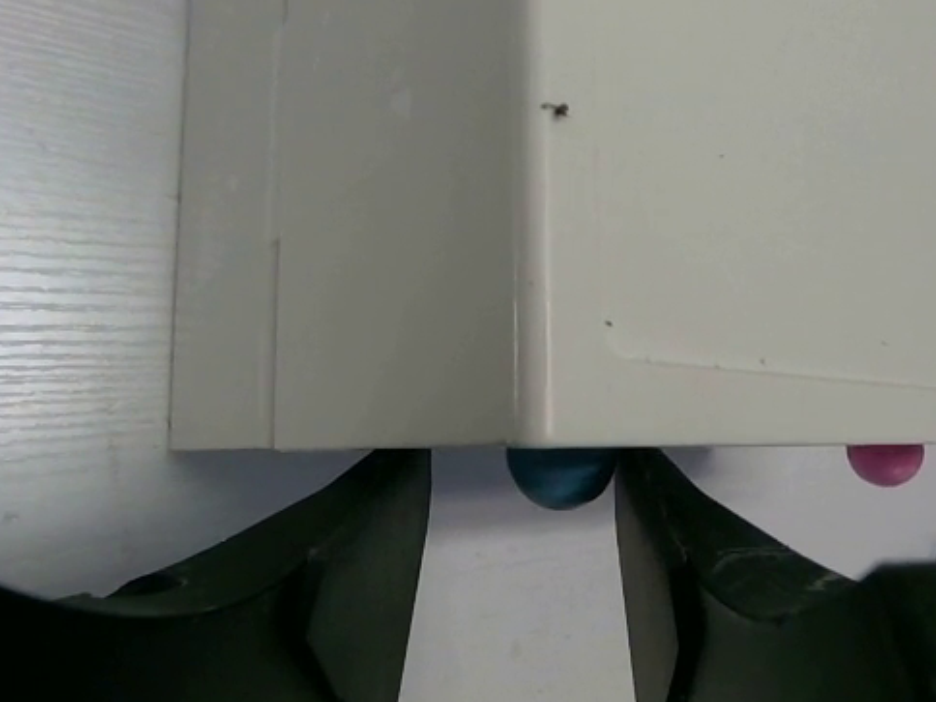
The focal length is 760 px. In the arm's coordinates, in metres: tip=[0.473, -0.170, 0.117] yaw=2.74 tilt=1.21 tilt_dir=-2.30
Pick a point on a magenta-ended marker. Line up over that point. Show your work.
Magenta-ended marker: pixel (884, 467)
Where the gripper would land: (519, 448)
Offset right in the image: about 0.104 m
Offset up in the image: about 0.000 m
Image right, in the arm's axes = (cos(yaw), sin(yaw)) = (cos(2.74), sin(2.74)) = (-0.920, 0.391)
Image up, in the arm's axes = (-sin(yaw), cos(yaw)) = (-0.391, -0.920)
Move = offset right * image right + offset up * image up = 0.104 * (-0.920, 0.391) + 0.000 * (-0.391, -0.920) = (-0.096, 0.041) m
New position = tip + move = (0.473, -0.170) + (-0.096, 0.041) = (0.377, -0.129) m
Distance to move = sqrt((-0.096)^2 + 0.041^2) = 0.104 m
Lined up before the move (within 0.02 m)? 0.104 >= 0.02, so no
